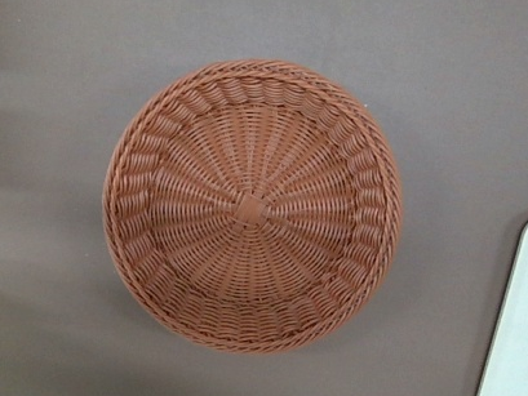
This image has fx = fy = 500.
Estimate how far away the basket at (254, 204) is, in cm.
48.8
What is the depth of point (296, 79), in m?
0.46
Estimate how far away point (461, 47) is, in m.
0.50
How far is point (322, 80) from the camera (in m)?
0.46
